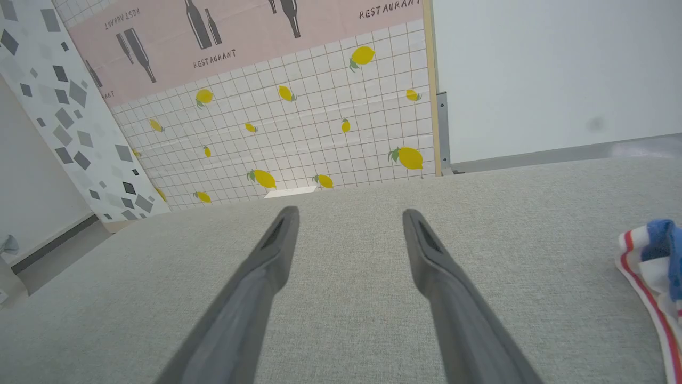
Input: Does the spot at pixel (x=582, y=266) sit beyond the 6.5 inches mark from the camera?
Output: yes
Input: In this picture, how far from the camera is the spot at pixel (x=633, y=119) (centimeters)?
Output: Somewhere near 84.8 centimeters.
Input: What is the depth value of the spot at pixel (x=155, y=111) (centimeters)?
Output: 101.5 centimeters, roughly.
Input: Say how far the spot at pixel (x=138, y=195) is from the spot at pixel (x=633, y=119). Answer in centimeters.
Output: I get 202.9 centimeters.
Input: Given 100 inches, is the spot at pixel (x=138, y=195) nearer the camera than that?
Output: yes
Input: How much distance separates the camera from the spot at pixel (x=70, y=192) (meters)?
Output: Around 1.495 meters.
